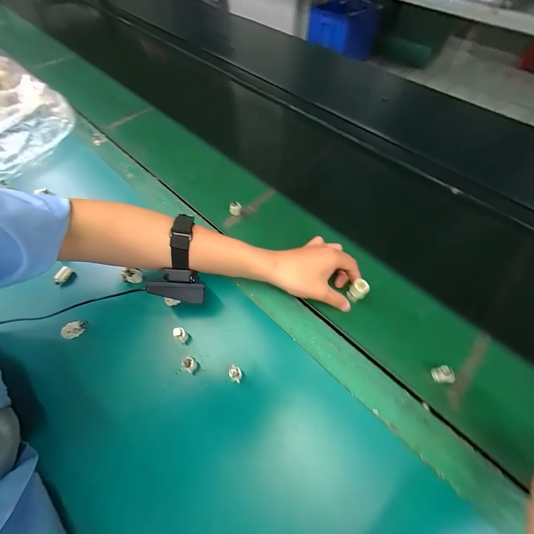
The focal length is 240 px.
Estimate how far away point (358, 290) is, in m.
0.341
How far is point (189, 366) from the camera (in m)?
0.297
